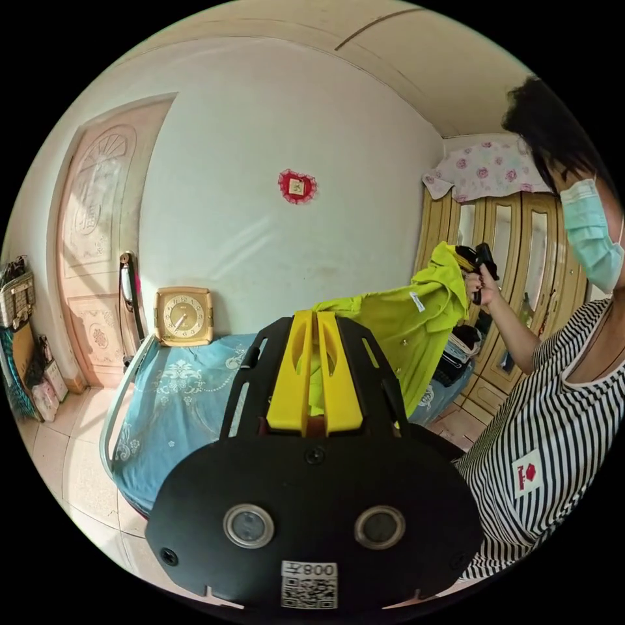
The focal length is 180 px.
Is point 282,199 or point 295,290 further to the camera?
point 295,290

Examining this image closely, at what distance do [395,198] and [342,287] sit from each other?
43.19 inches

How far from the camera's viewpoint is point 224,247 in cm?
116.8

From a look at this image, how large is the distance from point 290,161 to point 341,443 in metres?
1.61

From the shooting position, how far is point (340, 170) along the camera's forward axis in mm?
1234

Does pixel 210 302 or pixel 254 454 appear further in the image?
pixel 210 302

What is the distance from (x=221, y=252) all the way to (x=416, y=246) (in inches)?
81.78

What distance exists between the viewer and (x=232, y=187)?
1008 millimetres

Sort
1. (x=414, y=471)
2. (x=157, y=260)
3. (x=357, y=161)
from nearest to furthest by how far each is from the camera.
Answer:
1. (x=414, y=471)
2. (x=157, y=260)
3. (x=357, y=161)

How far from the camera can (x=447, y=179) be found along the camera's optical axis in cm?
127.1

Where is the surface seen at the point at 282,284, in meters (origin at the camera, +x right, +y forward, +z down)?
(-0.269, 1.471, -0.287)

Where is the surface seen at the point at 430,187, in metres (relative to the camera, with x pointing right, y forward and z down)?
(1.251, 1.453, -1.434)

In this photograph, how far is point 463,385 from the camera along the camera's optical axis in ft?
3.98

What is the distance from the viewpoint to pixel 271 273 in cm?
139.3

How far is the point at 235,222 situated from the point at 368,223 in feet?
3.81

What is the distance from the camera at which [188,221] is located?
0.97 m

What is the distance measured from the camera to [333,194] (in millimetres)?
1312

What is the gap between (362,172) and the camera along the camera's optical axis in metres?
1.30

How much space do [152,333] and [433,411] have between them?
2.19m

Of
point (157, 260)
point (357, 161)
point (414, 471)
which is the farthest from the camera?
point (357, 161)

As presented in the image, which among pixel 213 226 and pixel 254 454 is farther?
pixel 213 226

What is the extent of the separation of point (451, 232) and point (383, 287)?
0.97 m

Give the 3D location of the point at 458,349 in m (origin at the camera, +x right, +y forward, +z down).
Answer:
(1.082, 1.122, 0.233)
